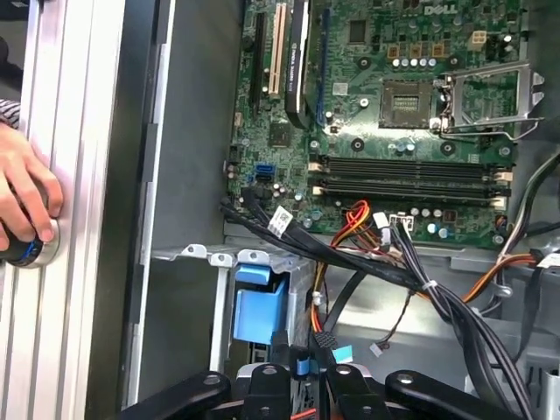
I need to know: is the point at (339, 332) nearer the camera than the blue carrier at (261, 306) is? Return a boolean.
false

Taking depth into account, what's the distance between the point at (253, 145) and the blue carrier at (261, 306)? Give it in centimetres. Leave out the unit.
19.1

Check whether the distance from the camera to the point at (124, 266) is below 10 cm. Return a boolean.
false

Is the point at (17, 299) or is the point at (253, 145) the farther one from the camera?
point at (17, 299)

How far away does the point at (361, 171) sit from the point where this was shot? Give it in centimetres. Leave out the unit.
30.1

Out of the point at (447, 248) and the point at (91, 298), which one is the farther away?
point at (91, 298)

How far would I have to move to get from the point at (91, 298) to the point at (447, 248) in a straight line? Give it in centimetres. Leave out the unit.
37.7

